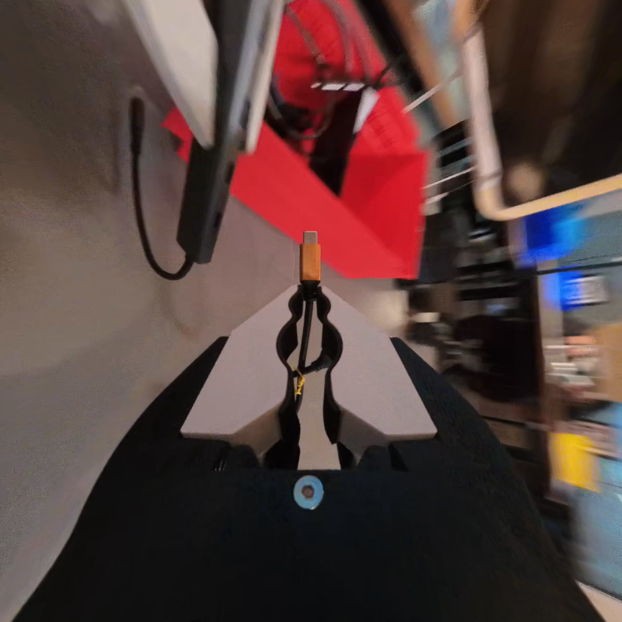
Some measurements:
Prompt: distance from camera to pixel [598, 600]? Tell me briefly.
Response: Roughly 241.1cm from the viewpoint.

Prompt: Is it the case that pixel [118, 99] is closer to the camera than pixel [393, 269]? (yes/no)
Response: Yes

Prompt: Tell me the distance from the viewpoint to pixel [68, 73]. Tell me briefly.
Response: 18.4cm from the camera.

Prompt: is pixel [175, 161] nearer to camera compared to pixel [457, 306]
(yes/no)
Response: Yes

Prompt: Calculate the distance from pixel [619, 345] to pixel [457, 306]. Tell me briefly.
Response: Best guess: 178.2cm.

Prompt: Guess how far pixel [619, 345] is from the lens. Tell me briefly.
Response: Close to 116.6cm.

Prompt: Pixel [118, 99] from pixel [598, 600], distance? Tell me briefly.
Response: I'd say 456.6cm.

